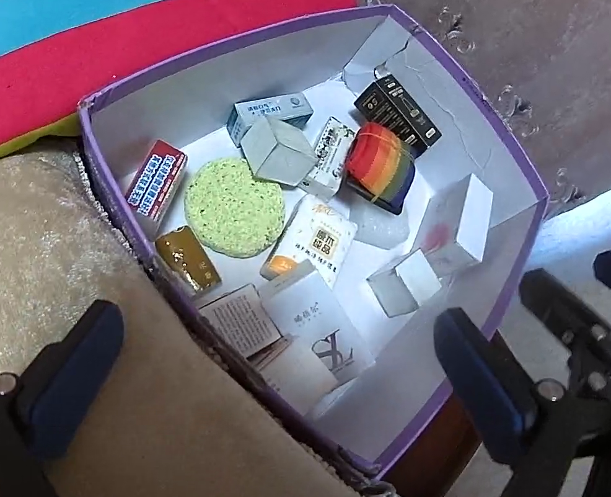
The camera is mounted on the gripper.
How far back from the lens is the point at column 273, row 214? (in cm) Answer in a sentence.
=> The z-distance from the camera to the point at column 273, row 214 is 30.0 centimeters.
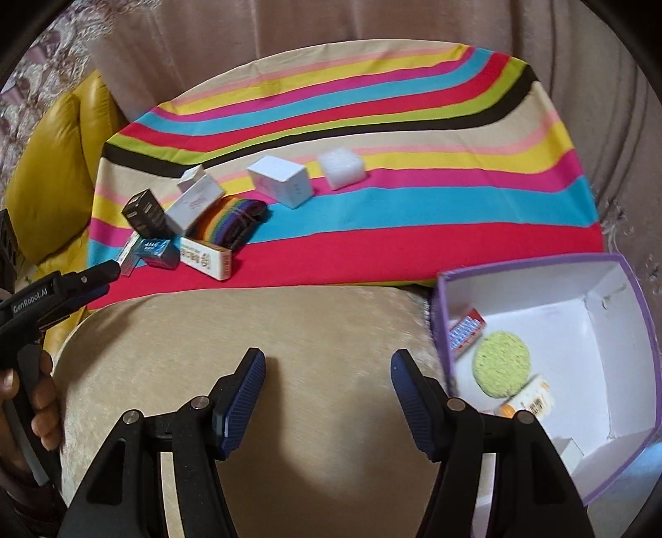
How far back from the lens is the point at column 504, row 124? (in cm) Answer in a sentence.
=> The z-distance from the camera to the point at column 504, row 124 is 28.2 centimeters.
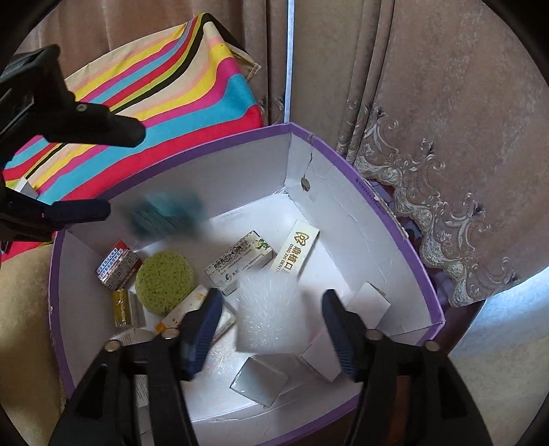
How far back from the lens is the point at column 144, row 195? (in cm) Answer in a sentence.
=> The z-distance from the camera to the point at column 144, row 195 is 19.2 centimeters.
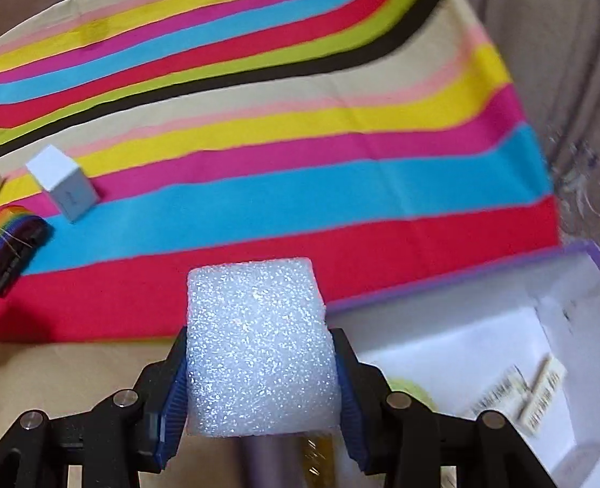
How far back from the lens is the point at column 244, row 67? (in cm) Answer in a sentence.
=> The z-distance from the camera to the point at column 244, row 67 is 37.3 centimeters.
